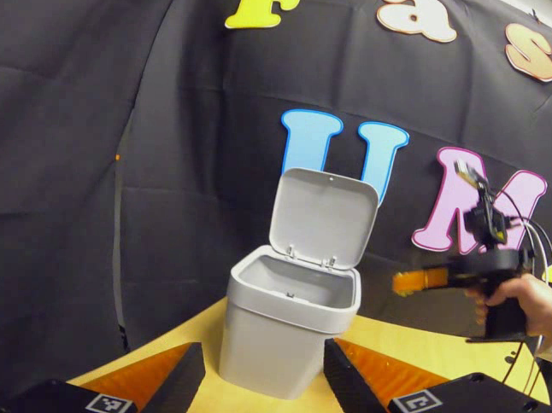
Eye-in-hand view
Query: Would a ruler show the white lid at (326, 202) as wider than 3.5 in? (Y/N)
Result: Y
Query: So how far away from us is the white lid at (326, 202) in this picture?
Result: 50.4 cm
